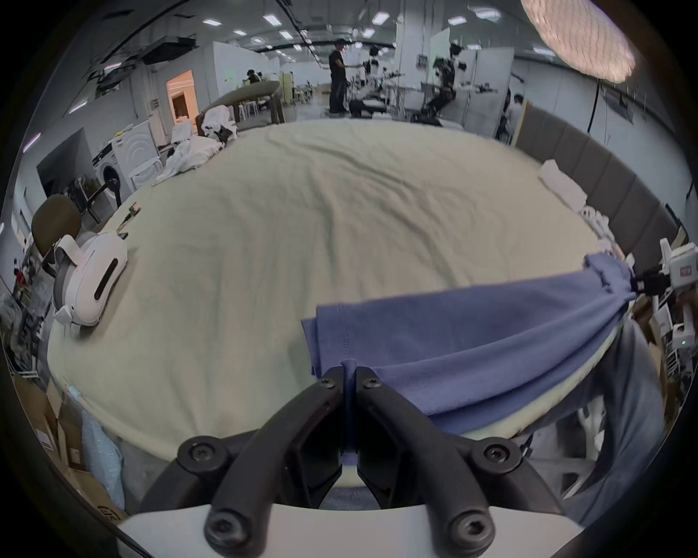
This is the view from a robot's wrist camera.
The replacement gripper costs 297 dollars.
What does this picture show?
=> A black gripper holds one part of a blue-purple piece of fabric over a bed-like surface covered with a pale sheet, while another gripper holds the far end at the right.
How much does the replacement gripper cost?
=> The replacement gripper costs 297 dollars.
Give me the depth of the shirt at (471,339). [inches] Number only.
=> 5.9
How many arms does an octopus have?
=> An octopus has eight arms.
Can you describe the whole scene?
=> A wide fisheye view shows a large surface covered in a pale, wrinkled sheet, with a blue-purple cloth stretched between two grippers and a white headset-like device at the left. Behind it is a big, brightly lit indoor space with several people, white partitions and various equipment. A grey padded panel runs along the right side, and a glowing round lamp hangs above it.
